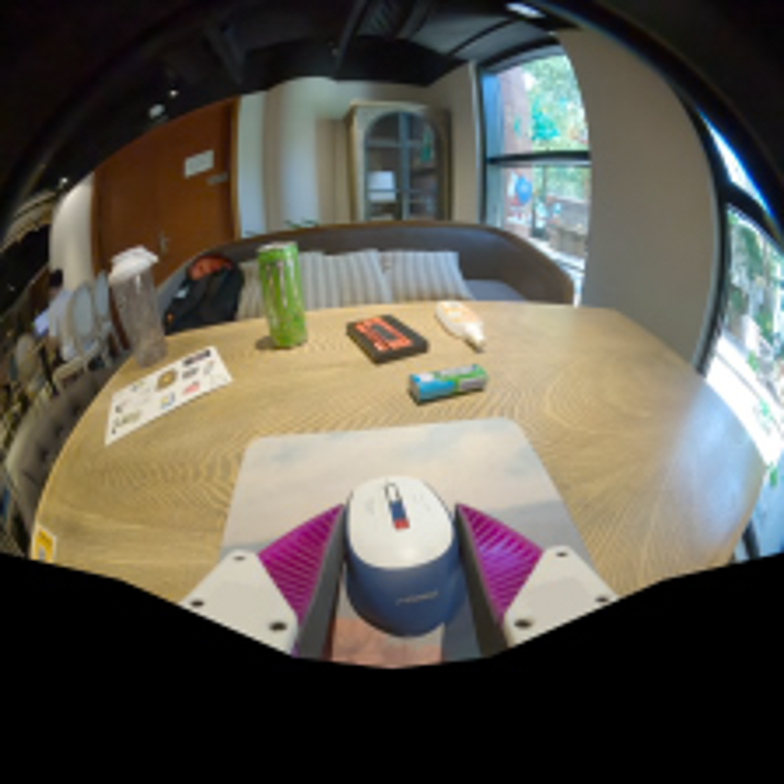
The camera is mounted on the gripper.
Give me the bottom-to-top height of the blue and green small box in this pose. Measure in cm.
2.3

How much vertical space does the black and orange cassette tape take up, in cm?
1.6

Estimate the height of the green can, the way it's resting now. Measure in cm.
14.4

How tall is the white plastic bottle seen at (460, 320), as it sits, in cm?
2.1

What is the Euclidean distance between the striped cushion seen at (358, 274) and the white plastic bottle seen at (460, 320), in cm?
84.5

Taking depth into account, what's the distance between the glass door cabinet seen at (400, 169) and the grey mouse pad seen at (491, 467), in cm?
266.4

